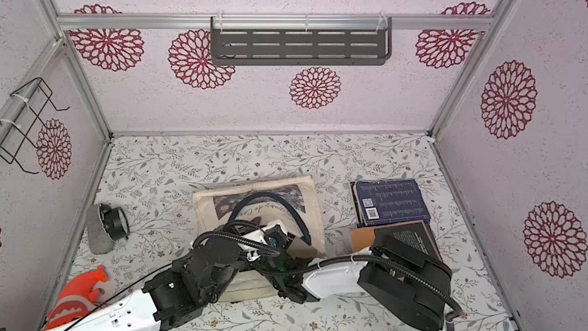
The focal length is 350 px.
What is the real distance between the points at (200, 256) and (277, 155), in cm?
69.3
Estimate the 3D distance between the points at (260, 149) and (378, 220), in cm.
45.0
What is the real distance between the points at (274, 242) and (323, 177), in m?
0.57
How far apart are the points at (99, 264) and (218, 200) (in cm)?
37.5
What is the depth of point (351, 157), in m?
1.18
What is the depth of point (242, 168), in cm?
113.6
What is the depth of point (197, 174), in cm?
112.9
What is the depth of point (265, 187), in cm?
93.9
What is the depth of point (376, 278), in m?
0.50
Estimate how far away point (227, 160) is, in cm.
116.2
